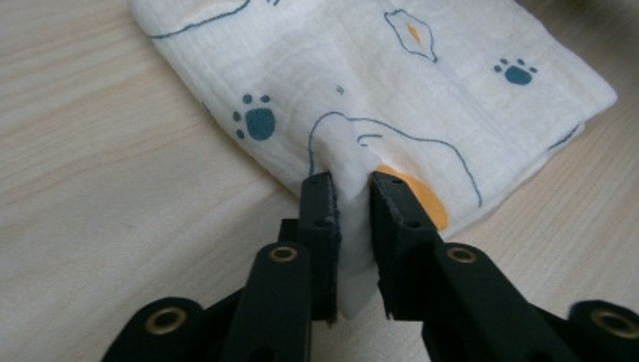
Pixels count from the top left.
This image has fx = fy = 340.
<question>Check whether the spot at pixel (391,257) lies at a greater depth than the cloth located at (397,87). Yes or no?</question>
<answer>No.</answer>
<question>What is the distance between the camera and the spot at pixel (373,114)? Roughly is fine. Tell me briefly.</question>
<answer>Approximately 11 centimetres.</answer>
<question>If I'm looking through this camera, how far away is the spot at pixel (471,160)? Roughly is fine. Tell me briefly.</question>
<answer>11 centimetres.</answer>
